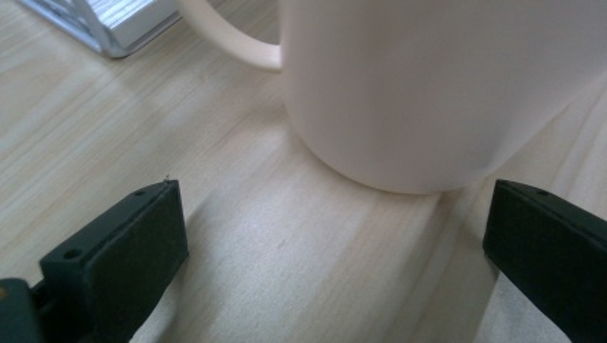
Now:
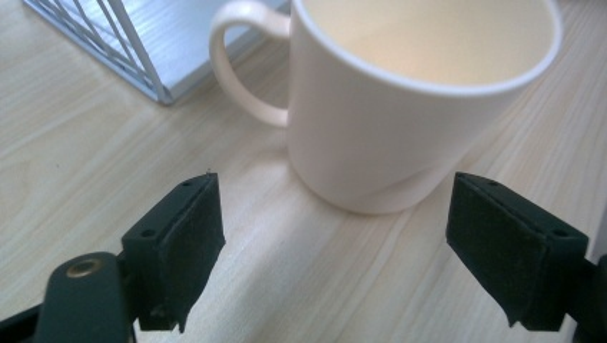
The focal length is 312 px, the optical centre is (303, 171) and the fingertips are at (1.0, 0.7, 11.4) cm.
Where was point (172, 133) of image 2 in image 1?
[123, 95]
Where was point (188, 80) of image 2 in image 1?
[142, 19]
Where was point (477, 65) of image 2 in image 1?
out of view
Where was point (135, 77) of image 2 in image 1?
[71, 22]
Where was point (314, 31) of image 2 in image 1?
out of view
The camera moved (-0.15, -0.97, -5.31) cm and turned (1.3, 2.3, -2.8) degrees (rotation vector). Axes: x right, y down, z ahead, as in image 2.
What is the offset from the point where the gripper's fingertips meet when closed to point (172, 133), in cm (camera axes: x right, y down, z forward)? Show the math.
In image 1: (123, 95)
Lens distortion: small
Corrected for the turn = (123, 95) rotated by (-1.3, -2.3, 2.8) degrees = (111, 92)
Disparity in x = 111 - 172 = -61 px
Pixels from centre = 111 - 303 = -192 px
Depth = (focal length × move right - pixels from centre × move ahead) / disparity = (312 × (-0.15) - (-192) × (-5.31)) / (-61) = (-46.8 - 1019.52) / (-61) = -1066.32 / (-61) = 17.5 cm
Right of the camera = (x - centre x) × depth / focal length = (172 - 303) × 17.5 / 312 = -7.3 cm
Down from the camera = (y - centre y) × depth / focal length = (133 - 171) × 17.5 / 312 = -2.1 cm
From the fingertips = (right, down, depth) - fingertips = (-7.3, -2.1, 17.5) - (1.0, 0.7, 11.4) = (-8.3, -2.8, 6.1) cm
Between the fingers? no
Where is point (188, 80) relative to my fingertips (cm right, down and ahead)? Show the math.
In image 1: (142, 19)
Lens distortion: small
Corrected for the turn = (142, 19) rotated by (-1.3, -2.3, 2.8) degrees = (135, 17)
Disparity in y = 17 - 80 = -63 px
Pixels from centre = 17 - 171 = -154 px
Depth = (focal length × move down - pixels from centre × move ahead) / disparity = (312 × (-0.97) - (-154) × (-5.31)) / (-63) = (-302.64 - 817.74) / (-63) = -1120.38 / (-63) = 17.8 cm
Right of the camera = (x - centre x) × depth / focal length = (188 - 303) × 17.8 / 312 = -6.6 cm
Down from the camera = (y - centre y) × depth / focal length = (80 - 171) × 17.8 / 312 = -5.2 cm
From the fingertips = (right, down, depth) - fingertips = (-6.6, -5.2, 17.8) - (1.0, 0.7, 11.4) = (-7.6, -5.9, 6.4) cm
Between the fingers? no
